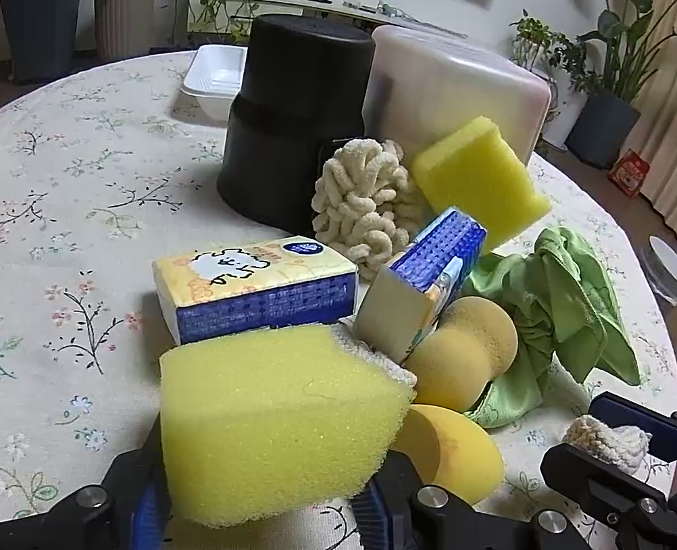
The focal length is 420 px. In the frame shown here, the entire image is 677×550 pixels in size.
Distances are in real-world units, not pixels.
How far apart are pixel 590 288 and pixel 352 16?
6.488 ft

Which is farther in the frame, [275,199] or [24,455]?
[275,199]

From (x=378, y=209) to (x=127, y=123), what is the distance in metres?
0.229

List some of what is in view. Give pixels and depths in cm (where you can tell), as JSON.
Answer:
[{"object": "translucent plastic box", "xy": [458, 88], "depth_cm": 20.3}, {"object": "black upturned bin", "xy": [294, 115], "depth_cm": 20.6}, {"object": "white tray", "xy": [215, 81]}, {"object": "big yellow sponge", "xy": [277, 427], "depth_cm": 7.7}, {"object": "loopy cream mitt", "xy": [361, 203], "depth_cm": 20.3}]

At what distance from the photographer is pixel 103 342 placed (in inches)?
6.13

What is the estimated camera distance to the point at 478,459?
0.416 feet

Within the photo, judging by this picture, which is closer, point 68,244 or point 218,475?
point 218,475

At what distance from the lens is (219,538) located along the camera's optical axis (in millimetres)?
113

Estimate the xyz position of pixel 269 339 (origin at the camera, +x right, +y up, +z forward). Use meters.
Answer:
(-0.021, -0.019, 0.123)

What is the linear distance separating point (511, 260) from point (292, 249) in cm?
12.4

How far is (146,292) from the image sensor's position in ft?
0.596

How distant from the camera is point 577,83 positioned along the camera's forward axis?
2053 millimetres

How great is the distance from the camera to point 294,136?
0.212 m

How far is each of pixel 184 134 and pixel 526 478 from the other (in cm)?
32.4

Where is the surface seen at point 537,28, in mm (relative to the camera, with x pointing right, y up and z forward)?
(1193, 1391, 1876)

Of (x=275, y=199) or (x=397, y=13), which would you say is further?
(x=397, y=13)

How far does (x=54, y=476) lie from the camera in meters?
0.109

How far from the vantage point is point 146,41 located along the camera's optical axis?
1559 mm
